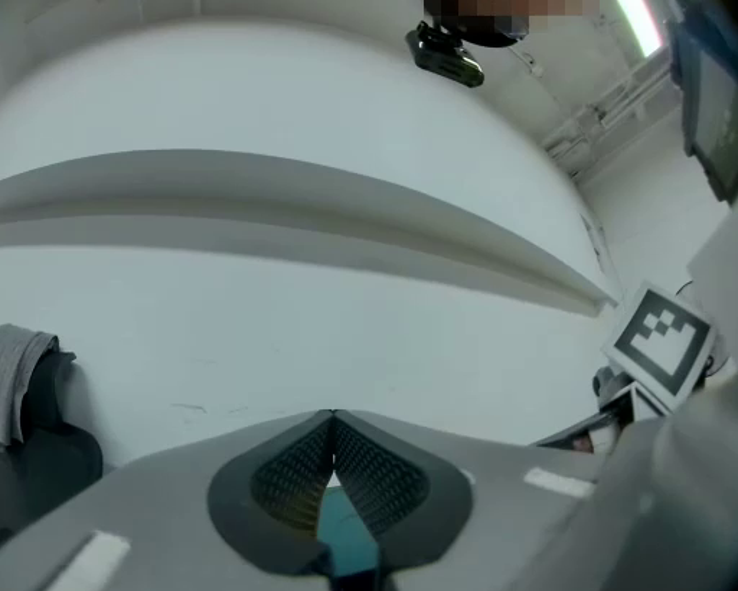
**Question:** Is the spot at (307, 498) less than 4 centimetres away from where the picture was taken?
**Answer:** Nope.

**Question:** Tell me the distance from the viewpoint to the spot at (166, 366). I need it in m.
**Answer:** 0.322 metres.

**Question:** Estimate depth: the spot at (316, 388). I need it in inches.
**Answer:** 17.5 inches.

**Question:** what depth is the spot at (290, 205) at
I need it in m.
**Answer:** 0.530 metres.

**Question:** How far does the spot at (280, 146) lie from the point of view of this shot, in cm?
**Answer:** 38.8 centimetres.

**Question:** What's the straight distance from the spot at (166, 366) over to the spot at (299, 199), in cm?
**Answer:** 50.1 centimetres.

